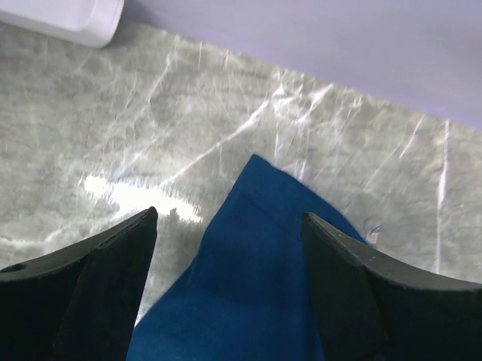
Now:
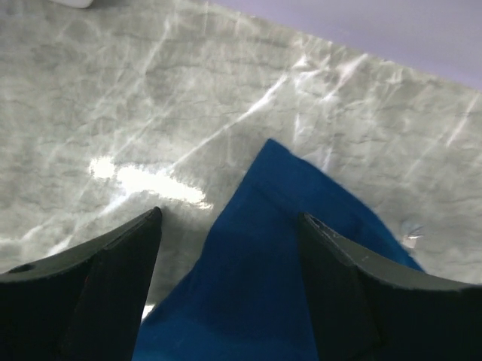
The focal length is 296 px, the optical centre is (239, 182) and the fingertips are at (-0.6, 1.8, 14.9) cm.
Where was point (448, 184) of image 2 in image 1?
[402, 189]
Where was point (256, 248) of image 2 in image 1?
[244, 245]
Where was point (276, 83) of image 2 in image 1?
[258, 108]
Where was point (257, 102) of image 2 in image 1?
[244, 124]
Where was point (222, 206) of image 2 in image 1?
[215, 210]
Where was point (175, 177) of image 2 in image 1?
[175, 186]
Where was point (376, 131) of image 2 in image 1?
[342, 146]
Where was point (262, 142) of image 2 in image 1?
[248, 157]
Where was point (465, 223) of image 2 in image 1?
[417, 222]
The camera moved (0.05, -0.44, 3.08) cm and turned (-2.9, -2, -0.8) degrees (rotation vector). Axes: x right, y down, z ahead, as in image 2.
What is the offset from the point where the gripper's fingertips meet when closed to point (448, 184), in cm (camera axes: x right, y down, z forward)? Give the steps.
Same point in image 1: (402, 189)
Lens distortion: small
With the camera's turn undone = (402, 189) rotated by (2.9, 2, 0.8) degrees = (416, 176)
Shift in x = 416 − 448 = -32 px
Pixels from centre = 416 − 239 = 177 px
Depth = (focal length × move right − pixels from centre × move ahead) ÷ shift = (296 × 0.05 − 177 × 3.08) ÷ (-32) = (14.8 − 545.16) ÷ (-32) = -530.36 ÷ (-32) = 16.6 cm
Right of the camera ≈ 11.9 cm
Down from the camera ≈ 0.1 cm
Offset = (right, down, depth) − fingertips = (11.9, 0.1, 16.6) − (-0.6, 1.8, 14.9) = (12.5, -1.7, 1.7) cm
If I closed now, would that point be between the fingertips? no
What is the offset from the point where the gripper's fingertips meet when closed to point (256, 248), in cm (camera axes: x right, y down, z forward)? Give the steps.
Same point in image 1: (244, 245)
Lens distortion: small
With the camera's turn undone = (244, 245) rotated by (2.9, 2, 0.8) degrees = (253, 230)
Shift in y = 230 − 248 = -18 px
Pixels from centre = 230 − 182 = 48 px
Depth = (focal length × move down − pixels from centre × move ahead) ÷ shift = (296 × (-0.44) − 48 × 3.08) ÷ (-18) = (-130.24 − 147.84) ÷ (-18) = -278.08 ÷ (-18) = 15.4 cm
Right of the camera = (x − centre x) × depth ÷ focal length = (256 − 239) × 15.4 ÷ 296 = 0.9 cm
Down from the camera = (y − centre y) × depth ÷ focal length = (248 − 182) × 15.4 ÷ 296 = 3.4 cm
Offset = (right, down, depth) − fingertips = (0.9, 3.4, 15.4) − (-0.6, 1.8, 14.9) = (1.5, 1.6, 0.5) cm
If I closed now, would that point be between the fingertips? maybe
